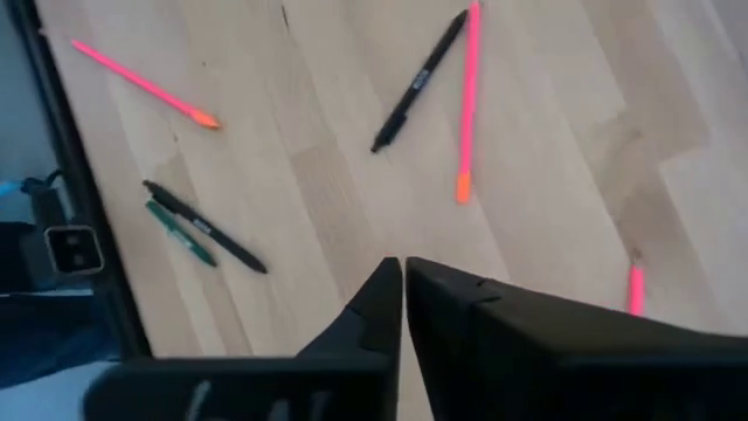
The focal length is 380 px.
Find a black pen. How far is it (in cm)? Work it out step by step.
Position in the image: (165, 198)
Edges: (144, 183), (267, 271)
Size in the image = sqrt((267 - 144)**2 + (271 - 183)**2) = 151 px
True size ~ 14.6 cm
Distance from the camera = focal length * true size / size in the image = 380 * 14.6 / 151 = 36.7 cm
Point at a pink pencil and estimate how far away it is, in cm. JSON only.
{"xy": [465, 187], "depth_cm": 31.8}
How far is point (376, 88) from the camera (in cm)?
33.4
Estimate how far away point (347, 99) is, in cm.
33.7
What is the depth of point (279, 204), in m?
0.342
